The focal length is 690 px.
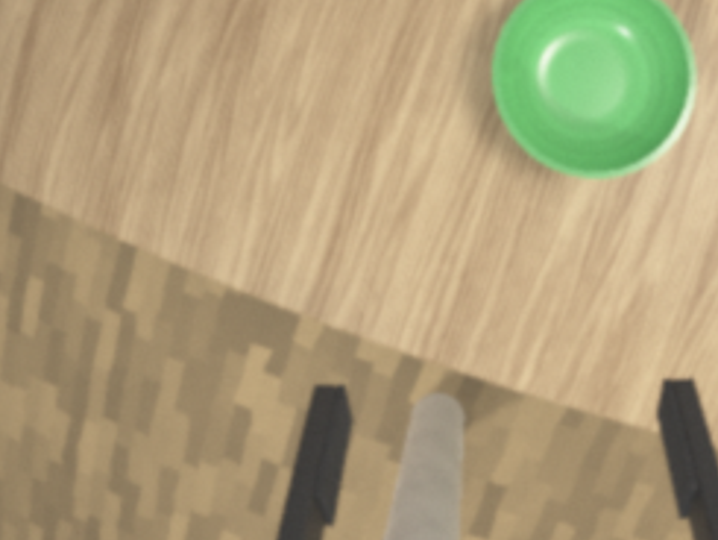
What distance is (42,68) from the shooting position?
1.127ft

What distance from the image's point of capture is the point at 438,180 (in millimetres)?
318

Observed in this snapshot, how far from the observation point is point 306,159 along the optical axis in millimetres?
327

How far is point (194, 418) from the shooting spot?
1270mm

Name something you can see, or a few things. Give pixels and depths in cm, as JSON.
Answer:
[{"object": "bowl", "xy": [593, 74], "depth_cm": 29.3}]

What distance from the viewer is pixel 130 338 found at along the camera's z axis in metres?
1.263

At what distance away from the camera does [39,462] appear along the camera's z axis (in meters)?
1.362
